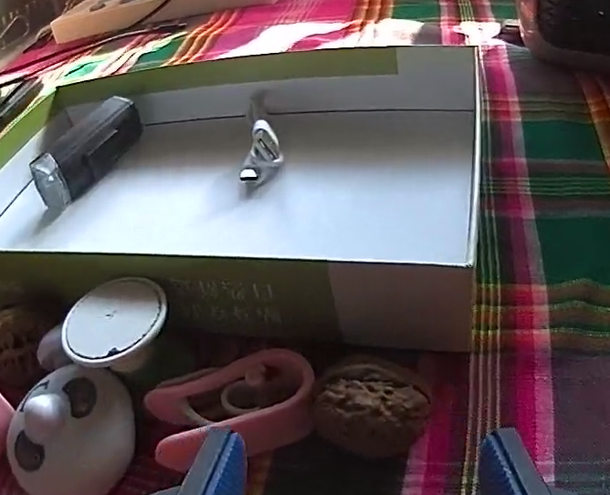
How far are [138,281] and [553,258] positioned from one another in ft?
0.45

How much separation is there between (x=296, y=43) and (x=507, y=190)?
0.21 meters

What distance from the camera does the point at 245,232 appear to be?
0.716 feet

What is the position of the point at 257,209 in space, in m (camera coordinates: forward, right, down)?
(0.228, -0.019, -0.016)

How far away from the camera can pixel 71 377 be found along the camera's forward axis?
0.501 ft

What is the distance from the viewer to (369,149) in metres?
0.24

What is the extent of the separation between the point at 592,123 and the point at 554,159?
0.138ft

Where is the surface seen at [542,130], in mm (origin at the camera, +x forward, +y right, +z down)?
(242, 109, -56)

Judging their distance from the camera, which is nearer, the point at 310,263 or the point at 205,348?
the point at 310,263

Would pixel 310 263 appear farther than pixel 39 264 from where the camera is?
No

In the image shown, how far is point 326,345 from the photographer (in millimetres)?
171

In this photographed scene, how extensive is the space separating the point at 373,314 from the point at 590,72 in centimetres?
22.2

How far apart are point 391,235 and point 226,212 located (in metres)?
0.07

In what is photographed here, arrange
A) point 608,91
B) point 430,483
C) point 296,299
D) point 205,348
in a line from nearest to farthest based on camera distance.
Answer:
point 430,483 → point 296,299 → point 205,348 → point 608,91

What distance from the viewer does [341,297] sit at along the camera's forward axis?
15.1cm

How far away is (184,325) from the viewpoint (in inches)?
7.06

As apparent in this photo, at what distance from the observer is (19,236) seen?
0.826ft

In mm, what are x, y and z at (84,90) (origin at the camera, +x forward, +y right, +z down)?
(304, -130, -93)

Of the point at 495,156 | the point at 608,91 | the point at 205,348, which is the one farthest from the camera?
the point at 608,91

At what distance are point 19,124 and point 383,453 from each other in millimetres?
264

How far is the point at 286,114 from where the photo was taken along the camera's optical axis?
0.932 ft

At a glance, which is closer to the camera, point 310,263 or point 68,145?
point 310,263

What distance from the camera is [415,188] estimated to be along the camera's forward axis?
0.22 m
